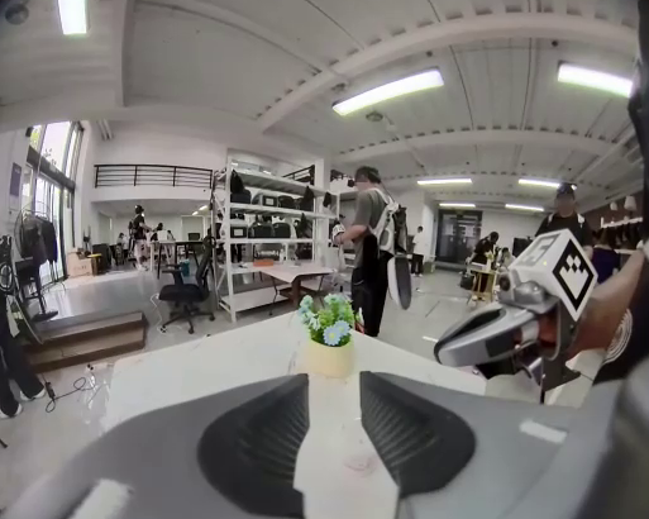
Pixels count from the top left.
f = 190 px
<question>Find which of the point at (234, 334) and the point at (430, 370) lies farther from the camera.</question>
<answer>point at (234, 334)</answer>
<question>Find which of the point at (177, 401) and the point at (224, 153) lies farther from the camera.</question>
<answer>point at (224, 153)</answer>
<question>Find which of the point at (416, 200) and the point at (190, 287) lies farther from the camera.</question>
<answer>point at (416, 200)</answer>
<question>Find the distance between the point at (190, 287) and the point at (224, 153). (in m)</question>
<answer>7.03</answer>
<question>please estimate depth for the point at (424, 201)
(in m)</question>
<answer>5.29</answer>
